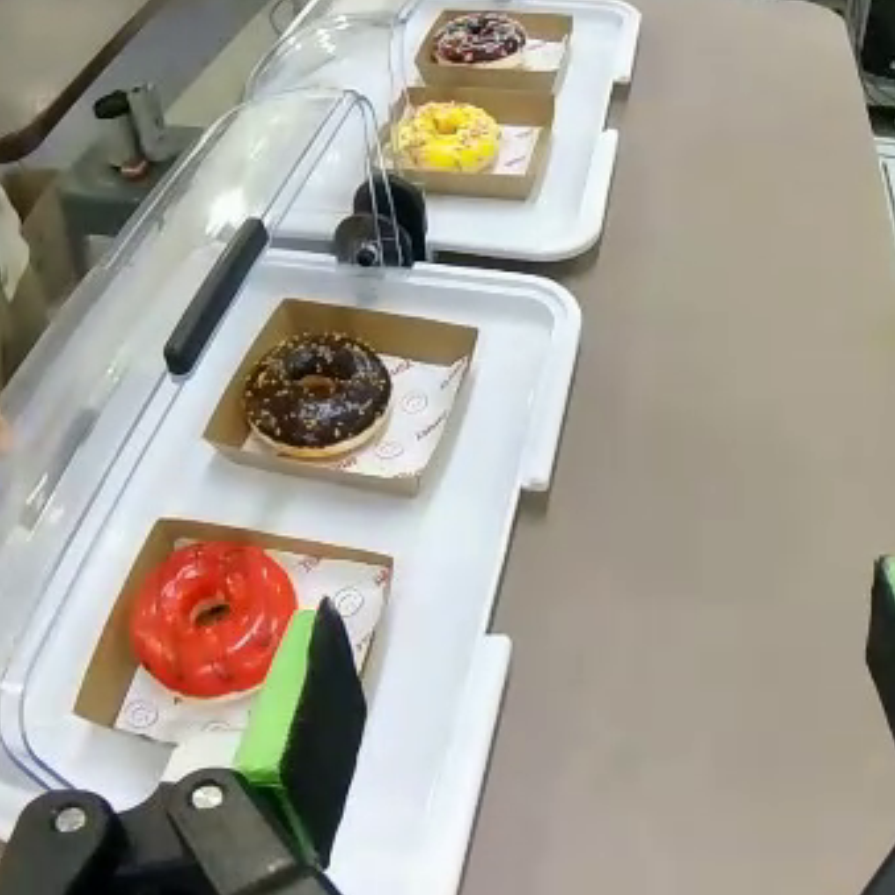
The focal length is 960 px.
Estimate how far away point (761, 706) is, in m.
0.46
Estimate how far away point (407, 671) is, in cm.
47.4
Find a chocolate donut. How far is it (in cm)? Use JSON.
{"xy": [318, 399], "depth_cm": 57.5}
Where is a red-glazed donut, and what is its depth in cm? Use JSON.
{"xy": [212, 613], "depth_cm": 46.4}
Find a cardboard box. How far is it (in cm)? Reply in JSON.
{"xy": [434, 349], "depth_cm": 62.6}
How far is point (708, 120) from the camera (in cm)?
86.9
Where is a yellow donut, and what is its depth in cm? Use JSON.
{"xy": [447, 135], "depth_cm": 78.7}
